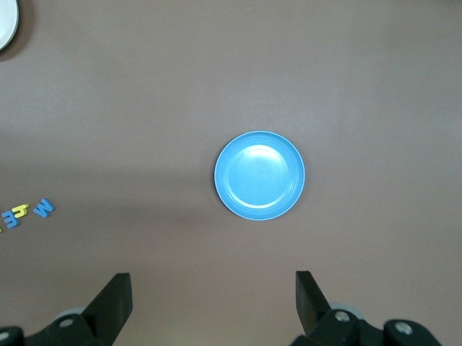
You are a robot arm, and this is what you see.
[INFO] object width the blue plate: 20.0 centimetres
